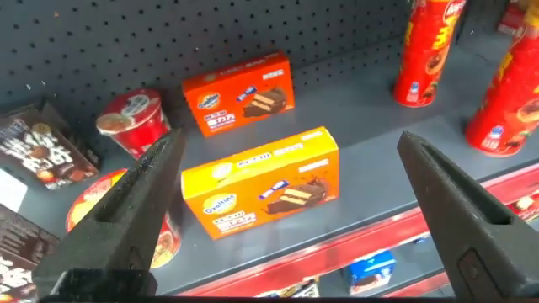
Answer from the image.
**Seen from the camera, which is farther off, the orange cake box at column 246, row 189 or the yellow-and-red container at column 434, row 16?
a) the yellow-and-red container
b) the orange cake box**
a

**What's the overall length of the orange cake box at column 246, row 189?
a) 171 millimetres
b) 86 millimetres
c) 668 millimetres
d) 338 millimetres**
a

